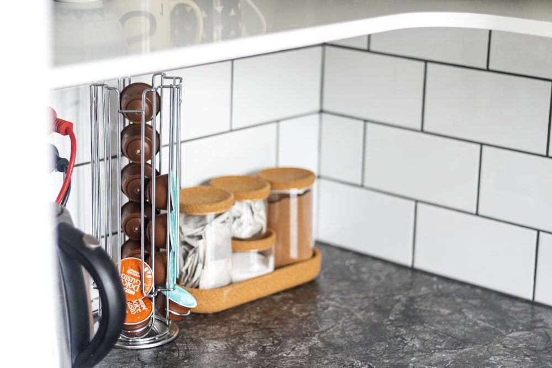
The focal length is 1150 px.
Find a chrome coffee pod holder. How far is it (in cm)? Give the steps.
Position in the image: (113, 196)
Opposite edges: (129, 79), (149, 346)
Size in pixels = sqrt((149 - 129)^2 + (346 - 79)^2) = 268 px
Physical size: about 35.1 cm
Depth = focal length * physical size / size in pixels = 1150 * 35.1 / 268 = 150.6 cm
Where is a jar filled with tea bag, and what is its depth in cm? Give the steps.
Position in the image: (205, 236)
Opposite edges: (204, 288), (205, 186)
Size in pixels = sqrt((205 - 204)^2 + (288 - 186)^2) = 102 px
Physical size: about 14.0 cm
Depth = focal length * physical size / size in pixels = 1150 * 14.0 / 102 = 157.8 cm
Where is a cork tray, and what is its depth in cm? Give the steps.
Position in the image: (256, 286)
Opposite edges: (191, 309), (320, 264)
Size in pixels = sqrt((320 - 191)^2 + (309 - 264)^2) = 137 px
Physical size: about 19.6 cm
Depth = focal length * physical size / size in pixels = 1150 * 19.6 / 137 = 164.5 cm
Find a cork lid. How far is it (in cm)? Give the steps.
Position in the image: (243, 187)
Opposite edges: (210, 181), (270, 191)
Size in pixels = sqrt((270 - 210)^2 + (191 - 181)^2) = 61 px
Physical size: about 8.7 cm
Depth = focal length * physical size / size in pixels = 1150 * 8.7 / 61 = 164.0 cm
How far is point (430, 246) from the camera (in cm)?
177.7
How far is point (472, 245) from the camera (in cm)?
172.9
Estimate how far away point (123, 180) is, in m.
1.49
